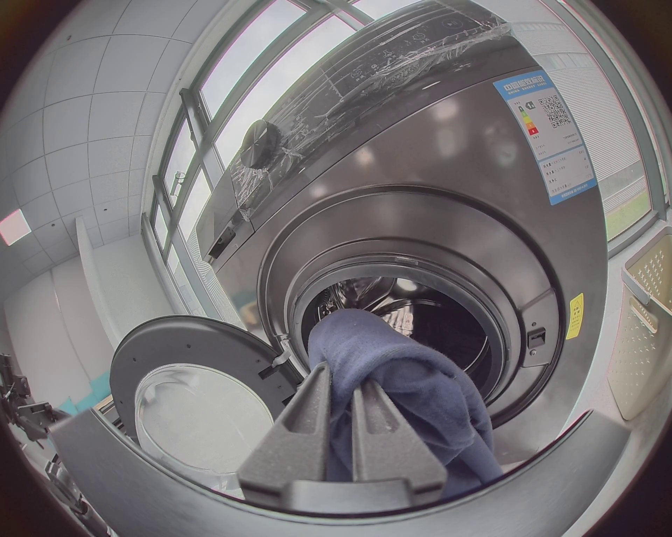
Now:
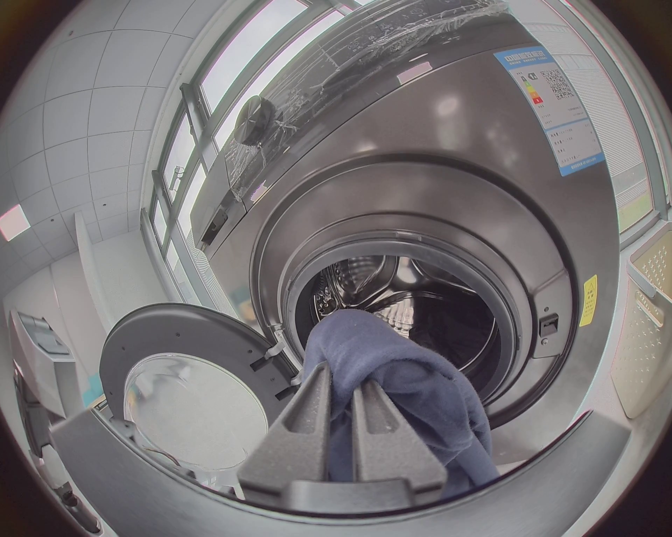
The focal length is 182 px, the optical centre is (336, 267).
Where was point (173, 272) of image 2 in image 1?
[173, 275]
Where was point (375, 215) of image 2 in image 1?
[376, 240]
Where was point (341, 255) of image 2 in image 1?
[345, 275]
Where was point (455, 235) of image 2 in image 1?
[449, 260]
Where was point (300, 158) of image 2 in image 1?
[305, 185]
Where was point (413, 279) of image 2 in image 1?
[412, 287]
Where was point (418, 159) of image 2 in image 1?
[416, 191]
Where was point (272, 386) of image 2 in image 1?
[279, 393]
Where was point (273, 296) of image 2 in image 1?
[280, 308]
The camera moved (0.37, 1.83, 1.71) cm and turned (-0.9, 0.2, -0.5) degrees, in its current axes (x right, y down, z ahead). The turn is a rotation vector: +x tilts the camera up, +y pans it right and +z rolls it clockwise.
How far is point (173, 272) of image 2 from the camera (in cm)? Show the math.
In image 1: (173, 275)
Lens distortion: too large to triangulate
Estimated depth ≈ 266.5 cm
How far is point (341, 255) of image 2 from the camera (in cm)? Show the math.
In image 1: (345, 275)
Lens distortion: small
Without the rotation = (345, 275) rotated by (0.9, -0.2, 0.5) degrees = (344, 272)
Parallax in y = 272 − 255 = 17 px
Pixels from centre = 272 − 267 = 5 px
Depth = (focal length × move down − pixels from centre × move ahead) / parallax = (182 × 1.83 − 5 × 1.71) / 17 = (333.06 − 8.55) / 17 = 324.51 / 17 = 19.1 cm
